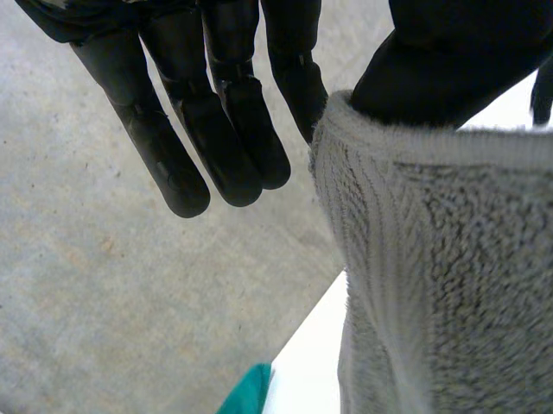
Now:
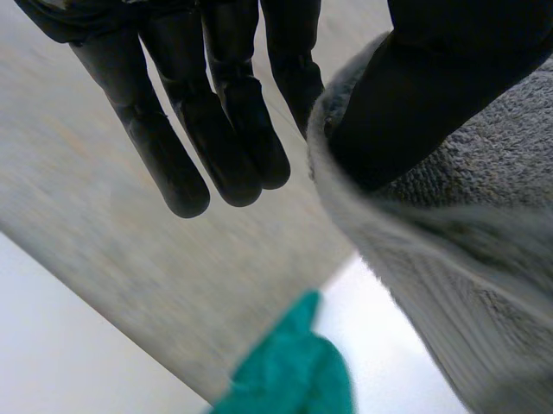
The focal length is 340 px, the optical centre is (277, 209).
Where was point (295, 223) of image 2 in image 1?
[239, 291]
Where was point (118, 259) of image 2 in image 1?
[41, 348]
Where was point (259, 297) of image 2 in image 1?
[205, 377]
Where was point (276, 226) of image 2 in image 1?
[219, 296]
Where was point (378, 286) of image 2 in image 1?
[325, 357]
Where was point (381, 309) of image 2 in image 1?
[328, 385]
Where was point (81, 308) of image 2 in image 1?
out of view
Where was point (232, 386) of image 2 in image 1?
out of view
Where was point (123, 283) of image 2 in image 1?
[45, 377]
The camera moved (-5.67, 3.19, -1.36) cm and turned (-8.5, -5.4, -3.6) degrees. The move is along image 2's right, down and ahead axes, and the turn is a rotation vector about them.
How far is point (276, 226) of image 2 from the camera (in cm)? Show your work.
Same point in image 1: (219, 296)
Lens distortion: small
Without the rotation = (219, 296) rotated by (8.5, 5.4, 3.6) degrees = (249, 240)
Parallax in x = 249 − 276 = -27 px
Pixels from centre = 249 − 277 = -28 px
Depth = (focal length × move right − pixels from centre × move ahead) / parallax = (340 × (-5.67) − (-28) × (-1.36)) / (-27) = (-1927.8 − 38.08) / (-27) = -1965.88 / (-27) = 72.8 cm
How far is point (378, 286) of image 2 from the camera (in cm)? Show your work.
Same point in image 1: (325, 357)
Lens distortion: small
Without the rotation = (325, 357) rotated by (8.5, 5.4, 3.6) degrees = (347, 306)
Parallax in x = 347 − 378 = -31 px
Pixels from centre = 347 − 277 = 70 px
Depth = (focal length × move right − pixels from centre × move ahead) / parallax = (340 × (-5.67) − 70 × (-1.36)) / (-31) = (-1927.8 − (-95.2)) / (-31) = -1832.6 / (-31) = 59.1 cm
